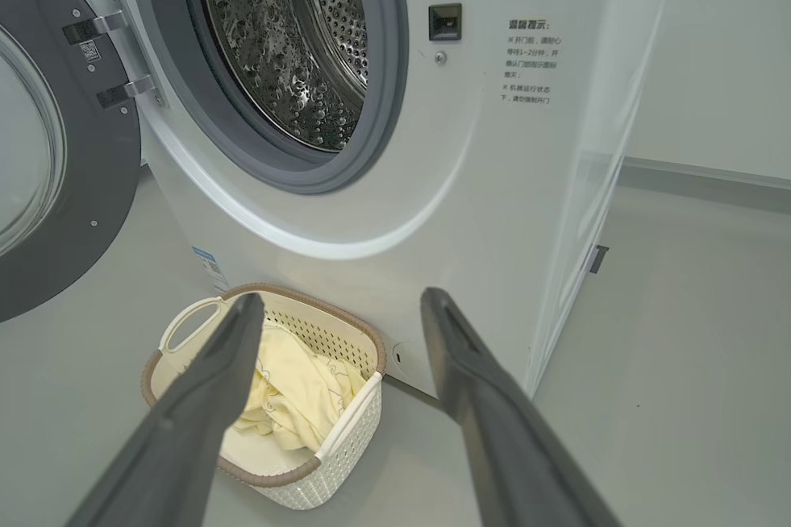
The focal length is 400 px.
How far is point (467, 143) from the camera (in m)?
0.28
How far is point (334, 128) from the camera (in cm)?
43.4
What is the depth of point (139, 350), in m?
0.73
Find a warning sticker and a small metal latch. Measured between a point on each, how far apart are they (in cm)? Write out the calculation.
Warning sticker: pixel (206, 257), depth ≈ 70.5 cm
Small metal latch: pixel (81, 31), depth ≈ 42.7 cm
Gap across the image ≈ 25.5 cm
Depth gap = 70.5 − 42.7 = 27.8 cm
Total distance = √(gap across the image² + depth gap²) = √(25.5² + 27.8²) = 37.7 cm
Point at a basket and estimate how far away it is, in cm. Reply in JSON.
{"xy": [296, 476], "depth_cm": 35.3}
